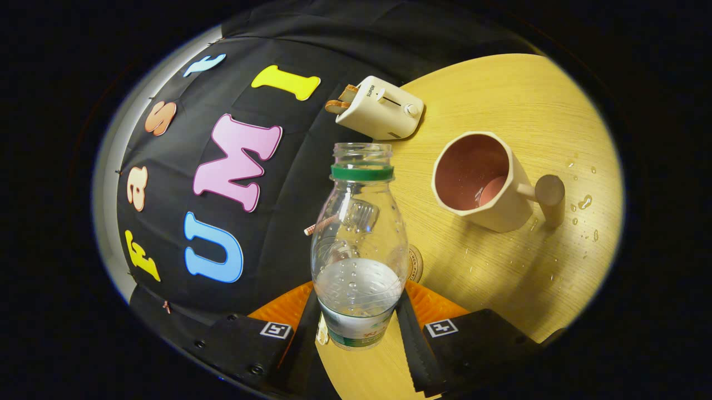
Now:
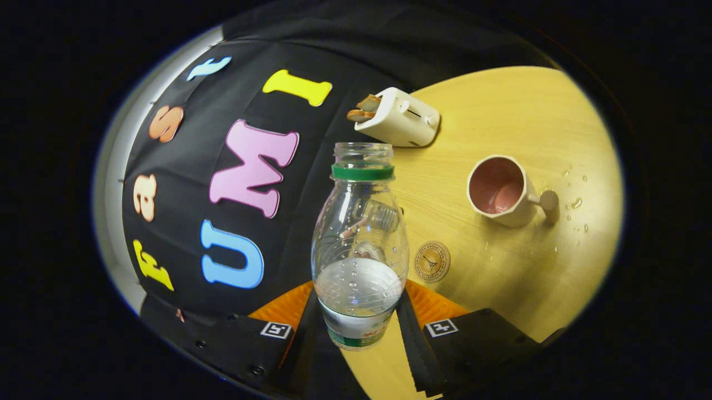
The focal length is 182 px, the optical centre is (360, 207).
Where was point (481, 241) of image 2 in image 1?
[457, 246]
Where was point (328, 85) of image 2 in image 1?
[316, 80]
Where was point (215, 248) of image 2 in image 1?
[197, 240]
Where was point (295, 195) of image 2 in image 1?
[275, 189]
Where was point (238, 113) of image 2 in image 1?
[226, 107]
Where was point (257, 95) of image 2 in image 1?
[245, 90]
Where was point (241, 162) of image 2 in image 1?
[225, 155]
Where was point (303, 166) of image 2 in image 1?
[285, 160]
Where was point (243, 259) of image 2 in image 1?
[223, 253]
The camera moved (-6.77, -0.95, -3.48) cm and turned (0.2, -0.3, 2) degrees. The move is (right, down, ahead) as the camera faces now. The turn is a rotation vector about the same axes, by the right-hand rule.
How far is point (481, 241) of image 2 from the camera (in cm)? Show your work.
Same point in image 1: (457, 246)
Lens distortion: too large to triangulate
Depth by eye ≈ 25.8 cm
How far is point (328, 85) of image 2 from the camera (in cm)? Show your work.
Same point in image 1: (316, 80)
Lens distortion: too large to triangulate
Depth by eye ≈ 64.1 cm
